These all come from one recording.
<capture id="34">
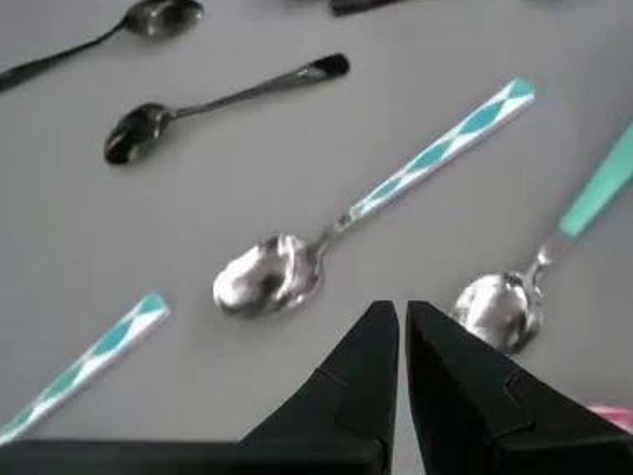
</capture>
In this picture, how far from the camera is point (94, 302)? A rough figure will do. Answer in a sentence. The camera is 33 centimeters from point (94, 302).
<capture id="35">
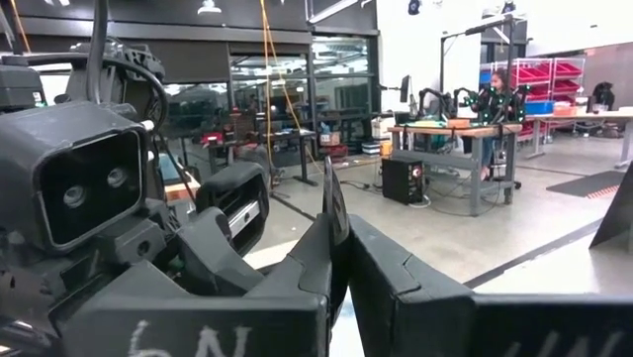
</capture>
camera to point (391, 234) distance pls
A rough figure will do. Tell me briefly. 287 centimeters.
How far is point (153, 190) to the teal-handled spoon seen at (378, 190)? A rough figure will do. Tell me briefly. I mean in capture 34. Best guess: 15 centimeters.
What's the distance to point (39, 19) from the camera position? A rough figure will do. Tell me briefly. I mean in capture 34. 45 centimeters.
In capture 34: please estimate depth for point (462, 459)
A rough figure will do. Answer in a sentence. I'd estimate 7 centimeters.
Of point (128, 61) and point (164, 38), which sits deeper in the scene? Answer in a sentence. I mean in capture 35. I'd go with point (164, 38).
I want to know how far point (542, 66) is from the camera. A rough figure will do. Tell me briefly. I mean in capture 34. 30 centimeters.
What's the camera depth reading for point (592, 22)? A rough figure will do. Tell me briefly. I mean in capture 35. Roughly 479 centimeters.
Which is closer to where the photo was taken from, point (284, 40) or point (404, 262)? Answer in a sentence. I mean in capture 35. Pretty sure it's point (404, 262).
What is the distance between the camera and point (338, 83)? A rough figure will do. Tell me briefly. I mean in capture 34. Depth: 34 centimeters.
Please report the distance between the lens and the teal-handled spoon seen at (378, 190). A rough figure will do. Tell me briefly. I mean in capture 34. Approximately 29 centimeters.
